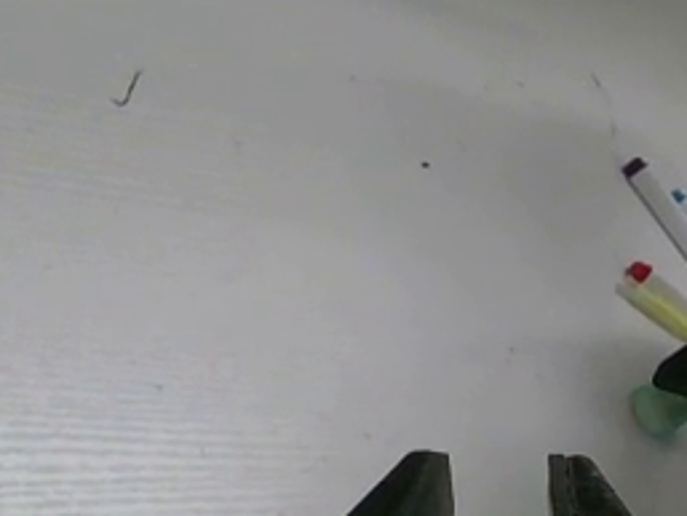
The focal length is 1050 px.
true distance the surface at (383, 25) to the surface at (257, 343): 19 cm
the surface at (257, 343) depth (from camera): 39 cm
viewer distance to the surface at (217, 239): 40 cm
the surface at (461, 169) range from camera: 49 cm
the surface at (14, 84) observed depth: 38 cm
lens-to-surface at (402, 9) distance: 52 cm
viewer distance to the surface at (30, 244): 36 cm
